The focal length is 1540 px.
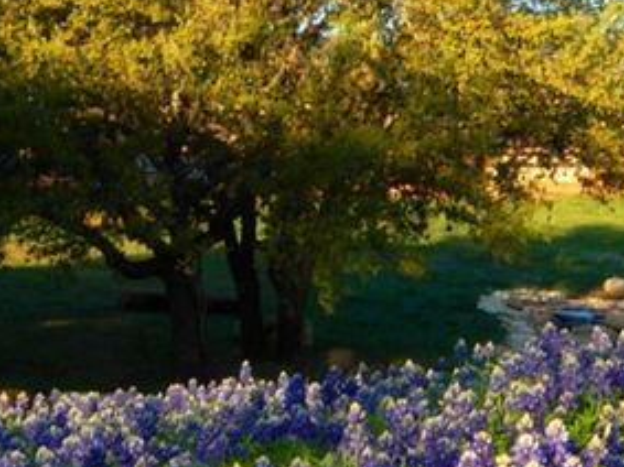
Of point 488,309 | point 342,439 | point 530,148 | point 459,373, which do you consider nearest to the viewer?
point 342,439

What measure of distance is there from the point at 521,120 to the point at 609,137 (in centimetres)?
165

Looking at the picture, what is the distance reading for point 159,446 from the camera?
32.5 ft

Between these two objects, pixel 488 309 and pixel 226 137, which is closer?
pixel 226 137

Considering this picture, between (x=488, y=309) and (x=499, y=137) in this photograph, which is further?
(x=488, y=309)

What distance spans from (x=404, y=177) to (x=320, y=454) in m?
13.7

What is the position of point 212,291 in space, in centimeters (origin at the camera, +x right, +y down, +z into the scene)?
(-231, 137, 3711)

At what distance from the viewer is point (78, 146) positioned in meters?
22.1

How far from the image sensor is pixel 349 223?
2216cm

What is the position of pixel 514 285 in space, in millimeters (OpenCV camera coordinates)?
(5084, 1315, 38588)

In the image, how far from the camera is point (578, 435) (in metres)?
9.70

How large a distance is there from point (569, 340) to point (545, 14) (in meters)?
13.5

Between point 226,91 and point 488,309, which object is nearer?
point 226,91

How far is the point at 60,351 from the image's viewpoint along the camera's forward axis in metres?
27.4

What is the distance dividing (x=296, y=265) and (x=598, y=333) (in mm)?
13078

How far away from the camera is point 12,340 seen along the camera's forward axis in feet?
92.9

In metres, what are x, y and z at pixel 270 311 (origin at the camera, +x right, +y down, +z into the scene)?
(-0.89, 1.71, 34.33)

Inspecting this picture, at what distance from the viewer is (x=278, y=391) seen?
37.9 ft

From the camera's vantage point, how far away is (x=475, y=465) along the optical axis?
762 cm

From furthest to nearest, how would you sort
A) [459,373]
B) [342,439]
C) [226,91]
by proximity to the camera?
[226,91] > [459,373] > [342,439]

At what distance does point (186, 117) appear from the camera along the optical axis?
22941 mm

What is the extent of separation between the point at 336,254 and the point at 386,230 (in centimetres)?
198

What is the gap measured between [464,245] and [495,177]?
68.2 feet
